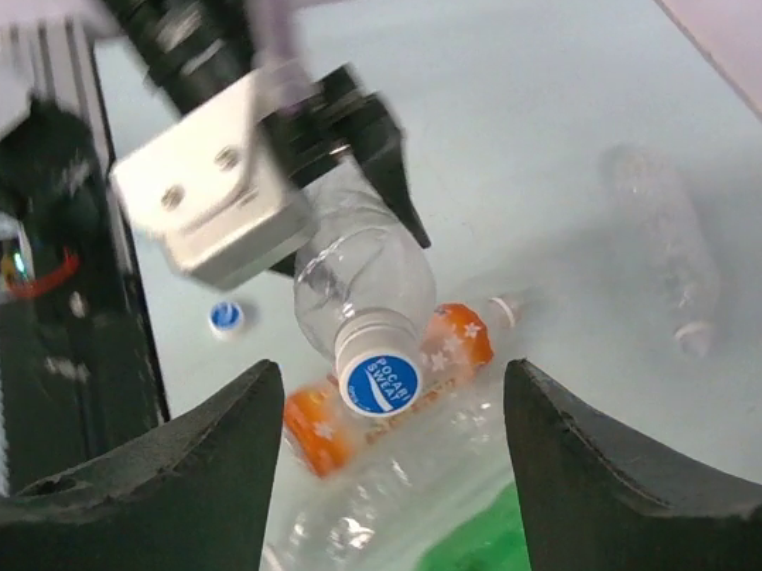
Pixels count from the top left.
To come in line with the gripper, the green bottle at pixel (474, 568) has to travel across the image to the left.
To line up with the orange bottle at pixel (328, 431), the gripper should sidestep left.
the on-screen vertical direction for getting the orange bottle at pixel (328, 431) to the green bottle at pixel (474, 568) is down
